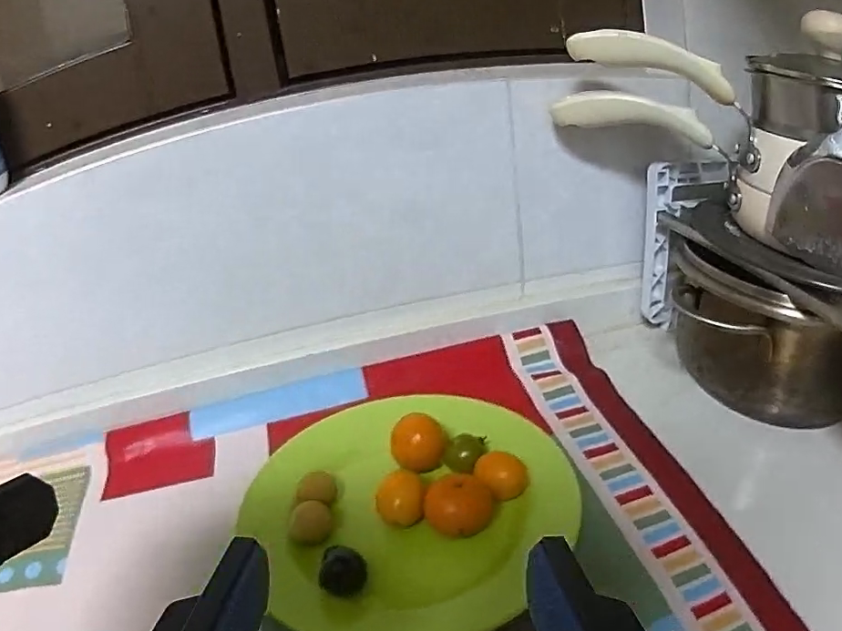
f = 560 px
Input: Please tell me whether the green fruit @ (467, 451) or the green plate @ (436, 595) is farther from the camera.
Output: The green fruit.
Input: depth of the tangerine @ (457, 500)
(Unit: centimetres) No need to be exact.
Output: 33 cm.
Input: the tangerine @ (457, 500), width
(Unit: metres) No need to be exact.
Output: 0.04 m.
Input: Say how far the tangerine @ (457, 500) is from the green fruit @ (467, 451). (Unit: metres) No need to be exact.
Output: 0.05 m.
